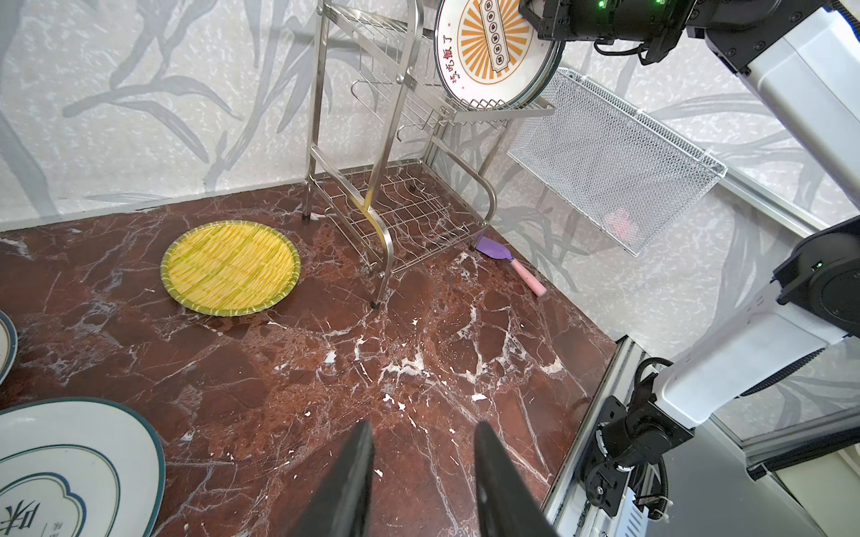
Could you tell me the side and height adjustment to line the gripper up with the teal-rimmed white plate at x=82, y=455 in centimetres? left: 33.3 cm, down: 19.5 cm
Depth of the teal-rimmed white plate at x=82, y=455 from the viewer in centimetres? 29.1 cm
